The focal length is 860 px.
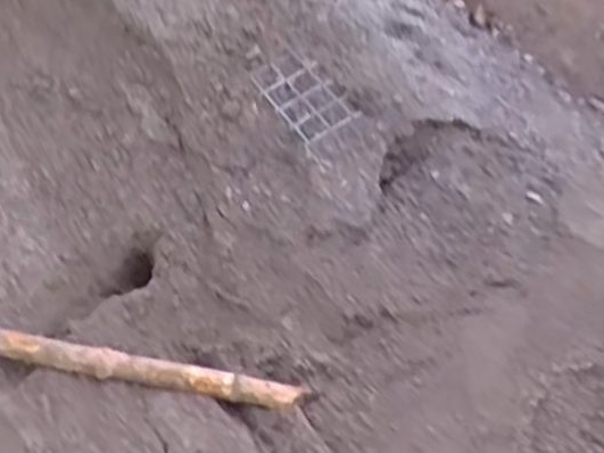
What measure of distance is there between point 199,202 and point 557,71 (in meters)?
1.19

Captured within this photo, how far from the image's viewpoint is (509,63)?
2.27 metres

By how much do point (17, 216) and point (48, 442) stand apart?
1.501ft

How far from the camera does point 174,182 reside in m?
1.73

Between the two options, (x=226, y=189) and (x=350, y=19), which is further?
(x=350, y=19)

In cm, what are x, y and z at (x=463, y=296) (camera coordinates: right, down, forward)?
(33.1, 14.4, 177.0)

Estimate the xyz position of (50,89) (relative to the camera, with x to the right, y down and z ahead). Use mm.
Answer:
(-526, -287, 1787)

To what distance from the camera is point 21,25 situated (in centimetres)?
180.6

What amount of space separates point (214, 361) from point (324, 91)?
0.61 metres

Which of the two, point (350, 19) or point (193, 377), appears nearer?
point (193, 377)

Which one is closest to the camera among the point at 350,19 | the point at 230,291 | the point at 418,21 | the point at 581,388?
the point at 581,388

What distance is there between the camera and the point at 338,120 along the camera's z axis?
1.80m

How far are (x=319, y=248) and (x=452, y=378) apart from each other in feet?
1.17

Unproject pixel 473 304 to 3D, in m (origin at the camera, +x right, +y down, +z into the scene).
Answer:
(0.347, 0.158, 1.745)

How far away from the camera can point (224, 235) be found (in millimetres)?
1704

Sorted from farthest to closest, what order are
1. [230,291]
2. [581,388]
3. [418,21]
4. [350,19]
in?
[418,21] → [350,19] → [230,291] → [581,388]

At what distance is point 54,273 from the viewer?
1.66 meters

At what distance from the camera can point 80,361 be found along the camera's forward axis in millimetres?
1566

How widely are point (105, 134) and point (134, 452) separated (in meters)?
0.65

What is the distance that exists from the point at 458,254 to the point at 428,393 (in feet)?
1.13

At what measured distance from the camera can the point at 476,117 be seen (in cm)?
202.2

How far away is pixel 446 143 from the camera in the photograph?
1.96 m

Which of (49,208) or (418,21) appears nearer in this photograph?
(49,208)
